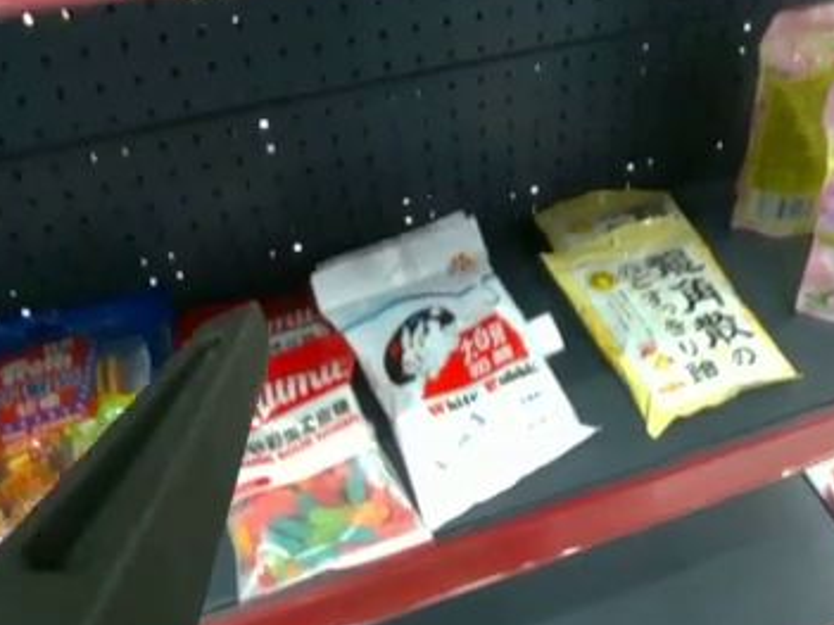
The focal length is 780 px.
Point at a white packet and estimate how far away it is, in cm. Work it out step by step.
Pixel: (412, 295)
Endpoints: (378, 397), (522, 315)
Size in the image = √((522 - 378)² + (397 - 315)²) = 166 px
Real size ≈ 12.6 cm
Distance from the camera = focal length × real size / size in the image = 780 × 12.6 / 166 = 59.2 cm
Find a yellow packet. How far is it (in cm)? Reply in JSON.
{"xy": [692, 352], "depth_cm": 59.6}
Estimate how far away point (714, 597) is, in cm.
90.5
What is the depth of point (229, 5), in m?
0.513
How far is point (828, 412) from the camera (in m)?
0.594
